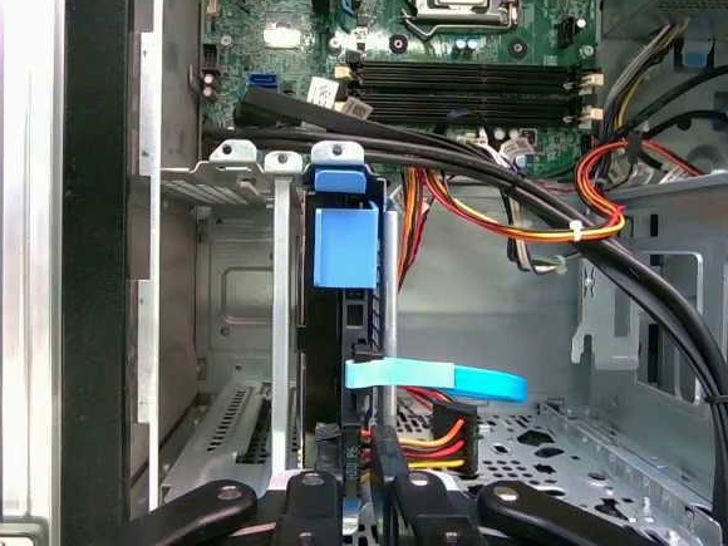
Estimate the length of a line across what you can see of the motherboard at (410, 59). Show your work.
True size ≈ 24.4 cm
Edge pixels: (202, 59), (595, 59)
Size in the image = 595 − 202 = 393 px
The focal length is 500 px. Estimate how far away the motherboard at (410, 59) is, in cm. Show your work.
Depth = focal length × true size / size in the image = 500 × 24.4 / 393 = 31.0 cm
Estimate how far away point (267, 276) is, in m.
0.318
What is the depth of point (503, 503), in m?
0.101
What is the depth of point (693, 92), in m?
0.320
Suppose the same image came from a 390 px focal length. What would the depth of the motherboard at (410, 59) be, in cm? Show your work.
Depth = focal length × true size / size in the image = 390 × 24.4 / 393 = 24.2 cm
